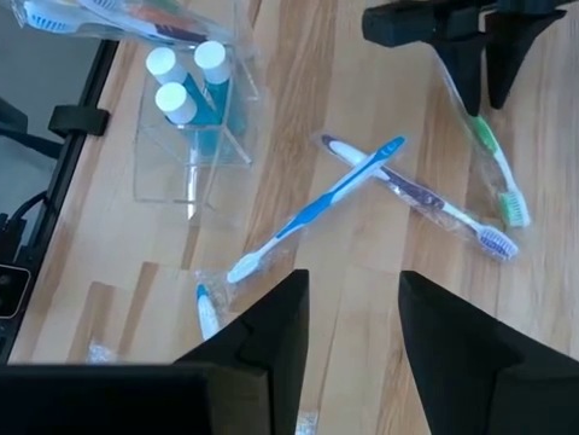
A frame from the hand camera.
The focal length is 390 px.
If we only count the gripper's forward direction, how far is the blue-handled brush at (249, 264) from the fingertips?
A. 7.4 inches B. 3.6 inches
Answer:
A
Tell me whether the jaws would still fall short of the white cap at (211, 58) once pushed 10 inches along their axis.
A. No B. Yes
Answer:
A
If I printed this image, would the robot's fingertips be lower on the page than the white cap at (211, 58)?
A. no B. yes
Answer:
B
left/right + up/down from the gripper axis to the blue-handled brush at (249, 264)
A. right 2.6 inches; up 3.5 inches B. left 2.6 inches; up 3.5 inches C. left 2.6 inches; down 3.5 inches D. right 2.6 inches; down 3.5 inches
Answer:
C
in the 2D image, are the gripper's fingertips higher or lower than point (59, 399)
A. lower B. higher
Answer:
B
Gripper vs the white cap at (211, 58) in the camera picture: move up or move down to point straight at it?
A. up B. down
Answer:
A
